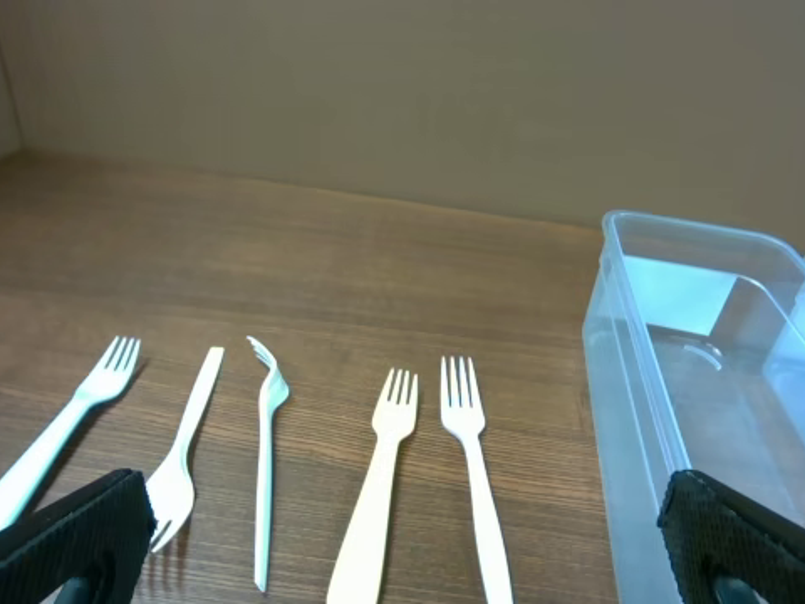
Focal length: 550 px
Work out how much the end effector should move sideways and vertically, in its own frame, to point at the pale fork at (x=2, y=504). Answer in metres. You'd move 0.196 m left and 0.128 m down.
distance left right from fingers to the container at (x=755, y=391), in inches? My estimate is 9.9 in right.
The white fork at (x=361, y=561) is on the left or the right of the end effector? Left, I think.
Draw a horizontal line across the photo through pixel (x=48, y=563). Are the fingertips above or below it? The fingertips appear above pixel (x=48, y=563) in the photo.
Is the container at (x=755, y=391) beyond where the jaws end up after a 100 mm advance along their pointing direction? yes
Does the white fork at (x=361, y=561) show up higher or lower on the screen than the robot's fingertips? The white fork at (x=361, y=561) is lower in the camera image.
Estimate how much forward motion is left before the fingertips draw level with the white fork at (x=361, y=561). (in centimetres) Close to 10.7 cm.
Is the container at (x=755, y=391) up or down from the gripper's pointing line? Move the gripper down.
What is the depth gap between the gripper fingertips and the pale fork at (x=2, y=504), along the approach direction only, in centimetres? 11.8 cm.
